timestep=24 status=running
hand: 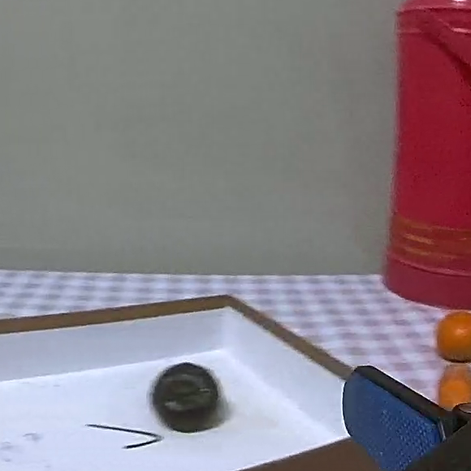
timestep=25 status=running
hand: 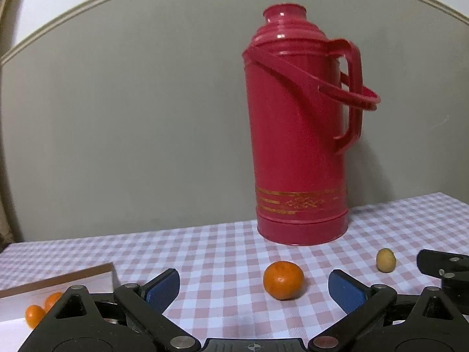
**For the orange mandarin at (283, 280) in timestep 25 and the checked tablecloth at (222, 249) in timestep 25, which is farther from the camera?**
the checked tablecloth

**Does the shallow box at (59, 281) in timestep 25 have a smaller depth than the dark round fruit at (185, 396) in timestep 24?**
yes

